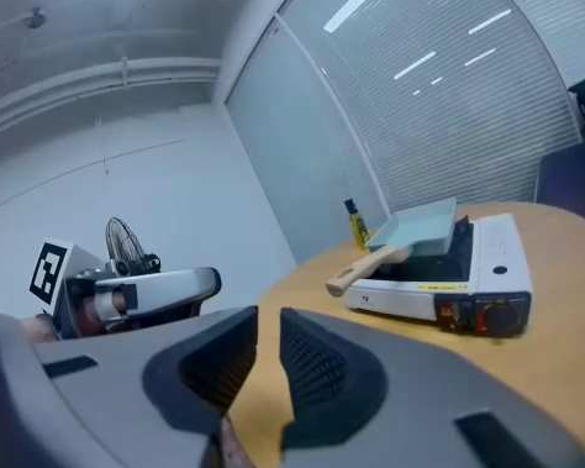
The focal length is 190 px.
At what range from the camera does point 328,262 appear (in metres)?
0.759

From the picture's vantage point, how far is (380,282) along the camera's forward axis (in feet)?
1.124

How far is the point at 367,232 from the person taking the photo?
2.392 feet

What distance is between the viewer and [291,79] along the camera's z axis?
1078mm

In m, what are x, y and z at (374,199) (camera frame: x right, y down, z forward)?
(0.513, -0.206, 1.110)

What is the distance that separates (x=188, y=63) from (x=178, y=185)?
4.251 feet

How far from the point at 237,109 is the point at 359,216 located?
5.590ft

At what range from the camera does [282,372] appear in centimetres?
31.0

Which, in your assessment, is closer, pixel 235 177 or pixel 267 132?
pixel 267 132

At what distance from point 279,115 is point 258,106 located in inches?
11.42

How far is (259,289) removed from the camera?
1.797 meters

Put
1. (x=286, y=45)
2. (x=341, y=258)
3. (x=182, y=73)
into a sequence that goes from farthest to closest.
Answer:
(x=182, y=73) > (x=286, y=45) > (x=341, y=258)

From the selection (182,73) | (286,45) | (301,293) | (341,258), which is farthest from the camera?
(182,73)

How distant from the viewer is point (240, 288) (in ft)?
5.592

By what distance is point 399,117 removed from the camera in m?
0.798

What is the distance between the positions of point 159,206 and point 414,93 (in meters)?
2.004

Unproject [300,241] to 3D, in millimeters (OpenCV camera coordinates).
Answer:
(77, 71, 1779)

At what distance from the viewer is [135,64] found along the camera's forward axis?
0.909 meters

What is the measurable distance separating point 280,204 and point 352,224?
3.640ft

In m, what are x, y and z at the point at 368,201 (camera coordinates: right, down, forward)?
(0.486, -0.197, 1.147)

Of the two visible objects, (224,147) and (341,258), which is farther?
(224,147)

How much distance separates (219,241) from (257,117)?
3.956ft

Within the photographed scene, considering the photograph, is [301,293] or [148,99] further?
[148,99]
